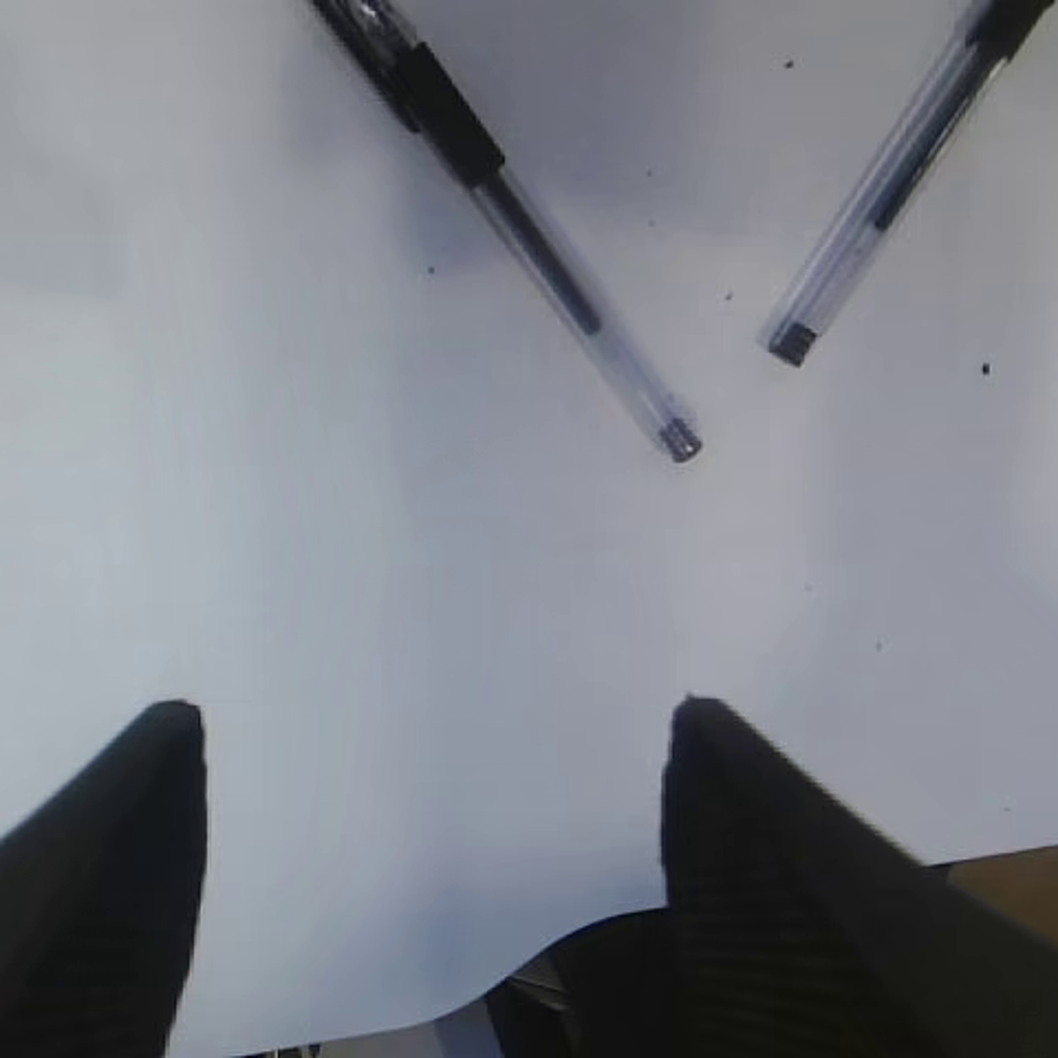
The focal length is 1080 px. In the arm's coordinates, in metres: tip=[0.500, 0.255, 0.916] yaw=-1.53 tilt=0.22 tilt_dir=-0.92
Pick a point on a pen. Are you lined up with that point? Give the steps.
Pen: at (380, 38)
Where the gripper would land: (323, 485)
Offset right in the image ≈ 0.013 m
Offset up in the image ≈ 0.097 m
Image right, in the arm's axes = (cos(yaw), sin(yaw)) = (cos(-1.53), sin(-1.53)) = (0.041, -0.999)
Image up, in the arm's axes = (-sin(yaw), cos(yaw)) = (0.999, 0.041)
Move = offset right × image right + offset up × image up = 0.013 × (0.041, -0.999) + 0.097 × (0.999, 0.041) = (0.097, -0.009) m
Goal = tip + move = (0.500, 0.255) + (0.097, -0.009) = (0.597, 0.246) m
Distance to move = √(0.097² + (-0.009)²) = 0.097 m
Lined up (within 0.02 m)? 0.097 ≥ 0.02, so no
